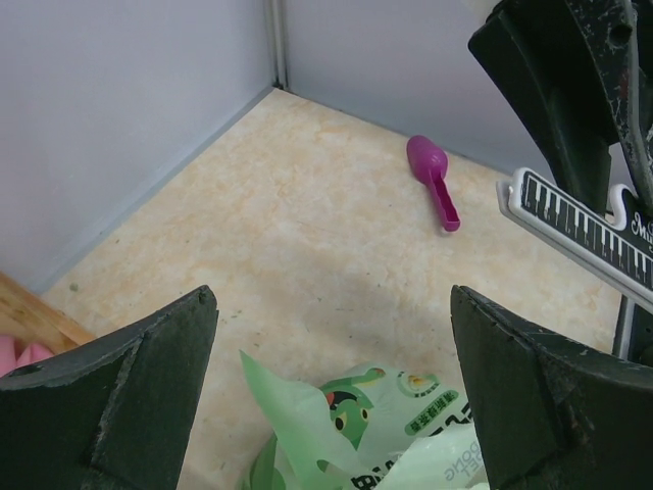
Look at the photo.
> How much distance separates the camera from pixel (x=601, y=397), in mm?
65 millimetres
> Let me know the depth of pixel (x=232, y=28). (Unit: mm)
700 millimetres
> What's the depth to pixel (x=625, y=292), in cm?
15.1 centimetres
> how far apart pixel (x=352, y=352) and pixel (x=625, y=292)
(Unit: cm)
38.6 centimetres
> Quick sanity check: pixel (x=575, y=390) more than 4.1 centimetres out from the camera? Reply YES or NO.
YES
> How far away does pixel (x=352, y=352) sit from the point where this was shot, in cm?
50.8 centimetres
